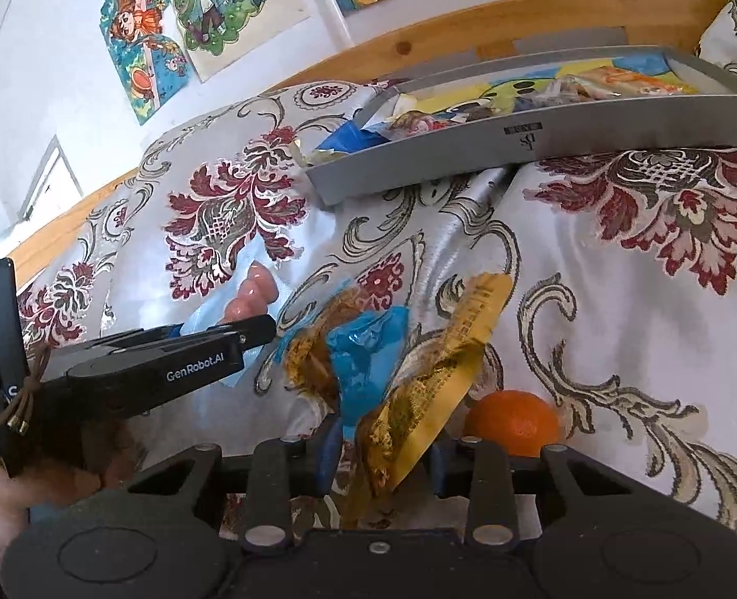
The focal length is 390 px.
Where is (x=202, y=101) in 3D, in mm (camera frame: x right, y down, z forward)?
(-322, -387, 632)

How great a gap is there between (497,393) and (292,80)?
1.701ft

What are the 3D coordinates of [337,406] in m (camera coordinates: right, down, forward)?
(-0.015, 0.053, 0.188)

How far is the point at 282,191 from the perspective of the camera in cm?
31.7

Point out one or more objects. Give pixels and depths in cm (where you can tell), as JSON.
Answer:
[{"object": "patterned cloth", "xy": [609, 310], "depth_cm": 15.0}, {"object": "yellow packet", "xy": [428, 378]}, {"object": "orange fruit", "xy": [513, 419], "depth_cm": 13.1}]

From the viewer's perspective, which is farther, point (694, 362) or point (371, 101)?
point (371, 101)

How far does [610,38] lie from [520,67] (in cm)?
12.1

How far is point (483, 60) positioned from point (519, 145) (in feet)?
0.84

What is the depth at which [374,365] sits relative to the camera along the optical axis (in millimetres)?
186

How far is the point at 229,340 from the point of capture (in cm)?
17.6

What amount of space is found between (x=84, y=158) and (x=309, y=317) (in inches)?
44.11

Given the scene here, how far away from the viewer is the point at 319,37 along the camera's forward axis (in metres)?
0.49

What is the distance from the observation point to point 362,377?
18.5 cm

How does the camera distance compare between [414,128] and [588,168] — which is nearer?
[588,168]

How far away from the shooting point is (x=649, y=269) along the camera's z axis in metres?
0.15

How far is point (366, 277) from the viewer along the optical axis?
0.23m

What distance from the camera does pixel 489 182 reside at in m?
0.23

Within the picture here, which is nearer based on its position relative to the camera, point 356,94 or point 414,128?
point 414,128
